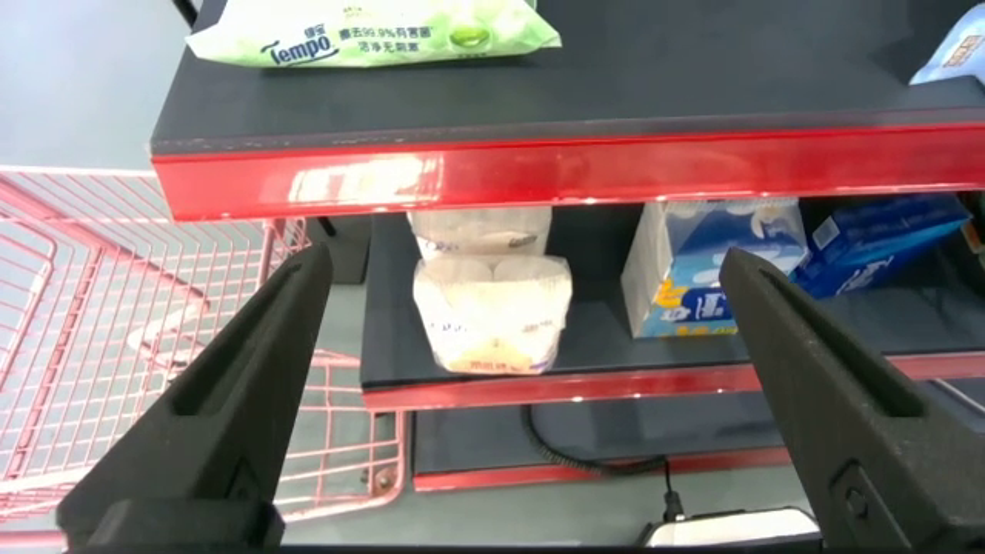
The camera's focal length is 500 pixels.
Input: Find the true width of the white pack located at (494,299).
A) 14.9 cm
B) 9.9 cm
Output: A
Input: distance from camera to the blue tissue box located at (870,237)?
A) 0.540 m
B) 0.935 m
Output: A
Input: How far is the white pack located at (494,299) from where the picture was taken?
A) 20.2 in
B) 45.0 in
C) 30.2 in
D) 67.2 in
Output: A
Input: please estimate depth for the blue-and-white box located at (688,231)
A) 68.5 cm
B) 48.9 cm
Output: B
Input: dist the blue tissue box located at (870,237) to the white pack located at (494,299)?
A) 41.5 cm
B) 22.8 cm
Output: A
